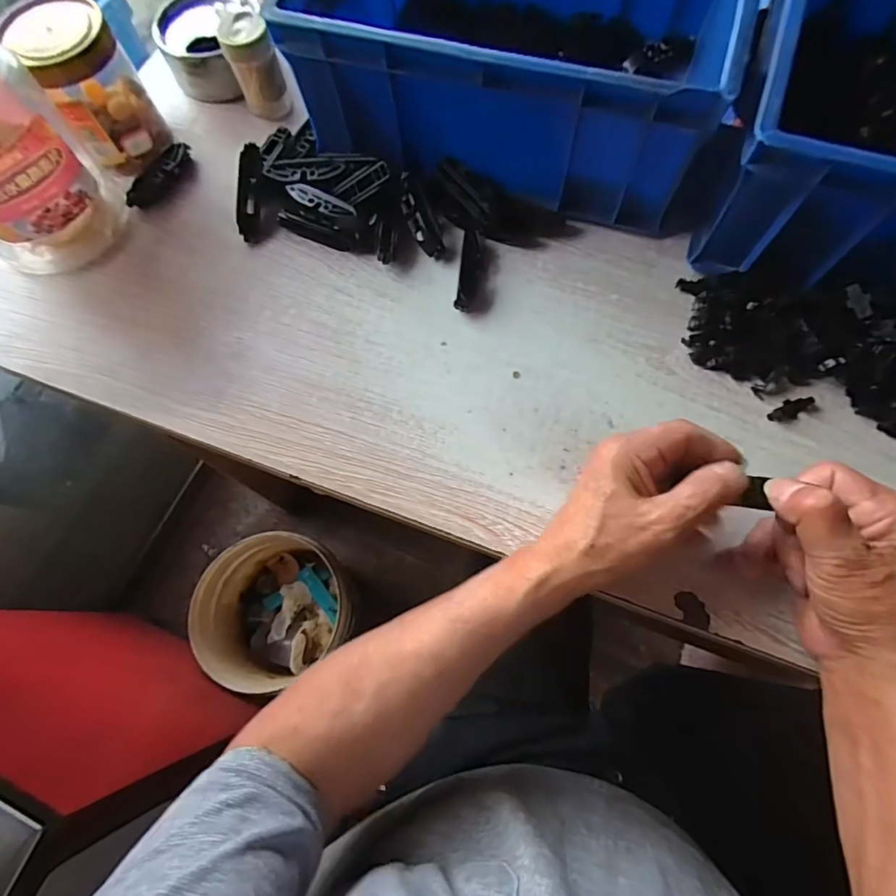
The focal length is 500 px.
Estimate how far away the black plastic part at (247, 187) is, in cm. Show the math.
Endpoints: (250, 142), (247, 243)
Real size ~ 9.1 cm
Size in the image = sqrt((250 - 247)**2 + (243 - 142)**2) = 101 px
Depth = focal length * real size / size in the image = 500 * 9.1 / 101 = 45.0 cm
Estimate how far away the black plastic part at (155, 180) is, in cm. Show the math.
Endpoints: (130, 207), (191, 148)
Real size ~ 8.0 cm
Size in the image = sqrt((191 - 130)**2 + (207 - 148)**2) = 85 px
Depth = focal length * real size / size in the image = 500 * 8.0 / 85 = 47.1 cm
